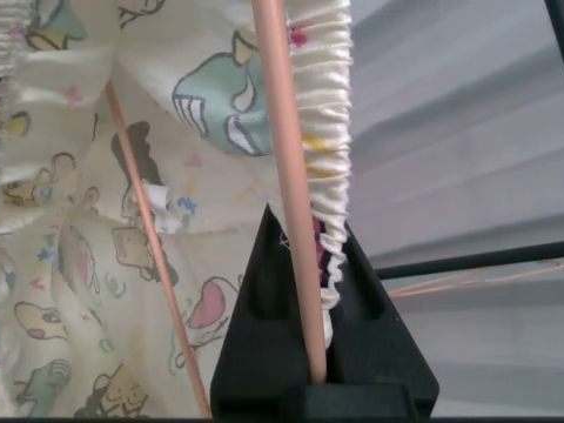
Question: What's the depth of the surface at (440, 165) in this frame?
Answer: Roughly 1.32 meters.

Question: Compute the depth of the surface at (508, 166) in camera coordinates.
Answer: Roughly 1.16 meters.

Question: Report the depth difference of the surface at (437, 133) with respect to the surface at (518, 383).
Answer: Roughly 0.21 meters.

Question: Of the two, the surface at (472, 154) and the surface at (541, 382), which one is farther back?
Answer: The surface at (472, 154).

